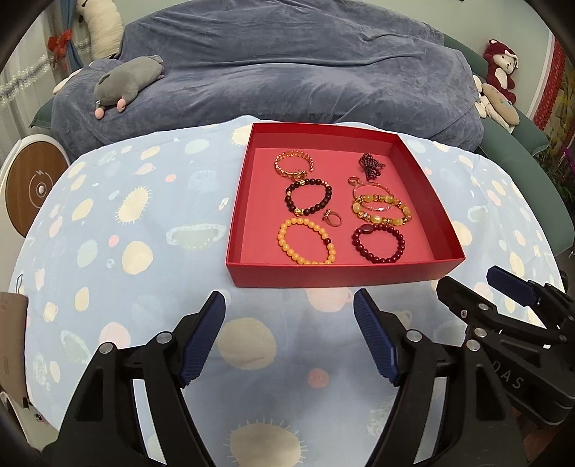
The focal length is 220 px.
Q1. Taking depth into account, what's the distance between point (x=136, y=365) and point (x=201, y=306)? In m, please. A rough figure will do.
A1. About 0.14 m, straight-line.

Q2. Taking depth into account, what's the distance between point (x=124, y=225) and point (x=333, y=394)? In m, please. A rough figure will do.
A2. About 0.32 m, straight-line.

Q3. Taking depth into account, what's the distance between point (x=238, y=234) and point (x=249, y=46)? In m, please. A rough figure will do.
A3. About 1.13 m, straight-line.

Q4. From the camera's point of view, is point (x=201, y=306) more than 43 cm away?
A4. no

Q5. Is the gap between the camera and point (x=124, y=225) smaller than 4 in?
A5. no

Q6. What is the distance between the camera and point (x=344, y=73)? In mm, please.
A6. 818 mm or so.

